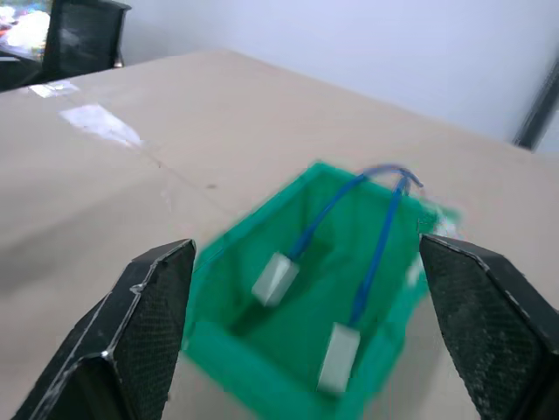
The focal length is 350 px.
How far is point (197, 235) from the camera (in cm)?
32.8
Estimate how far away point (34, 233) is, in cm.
32.3
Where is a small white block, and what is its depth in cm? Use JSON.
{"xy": [280, 271], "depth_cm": 22.7}
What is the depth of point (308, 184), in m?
0.254
